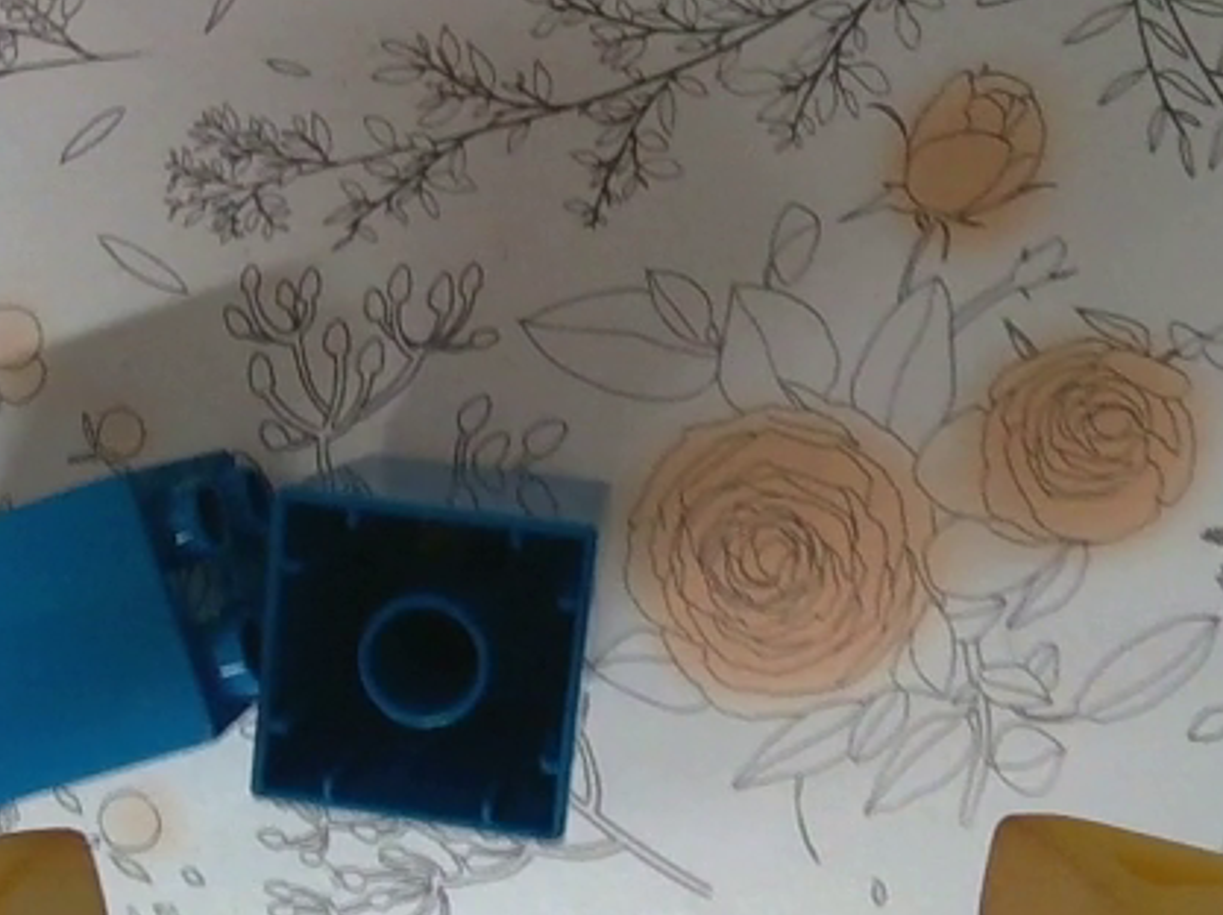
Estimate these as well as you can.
i wonder if the dark blue lego located at <426, 585> is wider than 60 mm no
